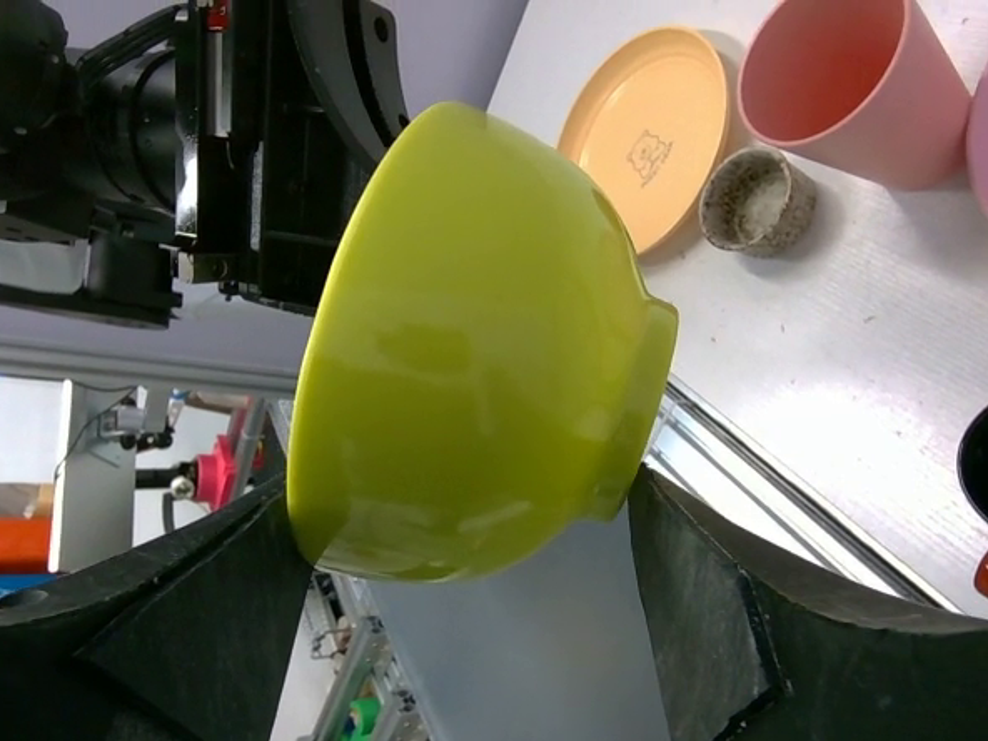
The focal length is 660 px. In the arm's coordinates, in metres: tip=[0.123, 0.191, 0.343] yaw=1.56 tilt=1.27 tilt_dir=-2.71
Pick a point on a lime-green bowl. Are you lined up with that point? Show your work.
Lime-green bowl: at (489, 351)
Spot straight below the gripper: (976, 493)
Error right in the image ~ 0.039 m, ignoring height (the point only appears left of the landing spot because of the viewpoint)
Error up in the image ~ 0.018 m
Image right, in the arm's axes = (cos(yaw), sin(yaw)) = (cos(1.56), sin(1.56)) = (0.011, 1.000)
Image up, in the arm's axes = (-sin(yaw), cos(yaw)) = (-1.000, 0.011)
Move = error right * image right + error up * image up = 0.039 * (0.011, 1.000) + 0.018 * (-1.000, 0.011) = (-0.018, 0.039) m
New position = tip + move = (0.123, 0.191) + (-0.018, 0.039) = (0.105, 0.230) m
Length of the move = sqrt((-0.018)**2 + 0.039**2) = 0.043 m
Lined up (within 0.02 m)? 0.043 >= 0.02, so no
